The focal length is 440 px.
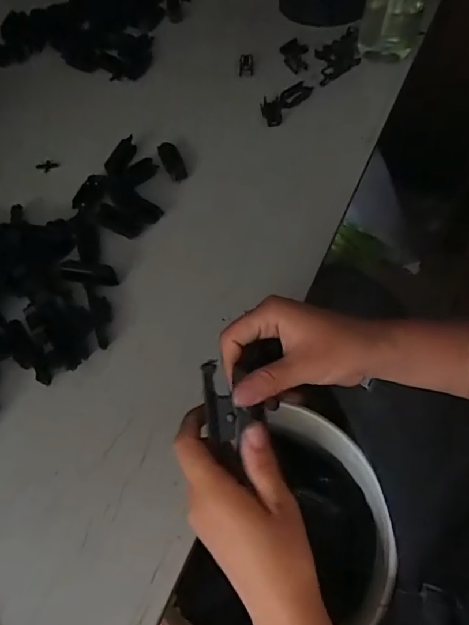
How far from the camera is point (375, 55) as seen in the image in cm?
65.9

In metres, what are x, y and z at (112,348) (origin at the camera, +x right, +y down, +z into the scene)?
(-0.116, 0.034, 0.413)

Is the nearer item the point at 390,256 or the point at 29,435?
the point at 29,435

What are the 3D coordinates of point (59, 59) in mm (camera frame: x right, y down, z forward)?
(-285, -411, 695)

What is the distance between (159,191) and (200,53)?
0.300 metres

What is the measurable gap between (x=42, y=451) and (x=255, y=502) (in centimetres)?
20.3

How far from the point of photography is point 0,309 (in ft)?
1.413

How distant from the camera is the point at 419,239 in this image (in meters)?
1.079

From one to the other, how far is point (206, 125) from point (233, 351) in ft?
1.306

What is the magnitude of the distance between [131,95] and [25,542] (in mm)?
568

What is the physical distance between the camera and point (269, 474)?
265 mm

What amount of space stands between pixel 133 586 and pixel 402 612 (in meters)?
0.278

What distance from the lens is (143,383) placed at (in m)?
0.395

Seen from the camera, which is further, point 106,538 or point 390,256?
point 390,256

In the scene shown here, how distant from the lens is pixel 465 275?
1.079m

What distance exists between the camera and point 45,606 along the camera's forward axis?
0.318m

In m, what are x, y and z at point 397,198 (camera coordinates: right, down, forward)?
(0.383, -0.270, 1.050)

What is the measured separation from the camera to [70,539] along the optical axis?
34.0 cm

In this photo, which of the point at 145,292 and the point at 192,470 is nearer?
the point at 192,470

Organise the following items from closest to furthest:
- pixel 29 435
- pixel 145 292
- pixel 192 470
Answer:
pixel 192 470
pixel 29 435
pixel 145 292

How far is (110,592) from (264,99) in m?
0.580

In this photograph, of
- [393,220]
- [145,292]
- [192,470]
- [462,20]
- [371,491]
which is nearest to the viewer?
[192,470]

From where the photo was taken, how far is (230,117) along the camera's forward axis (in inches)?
23.33
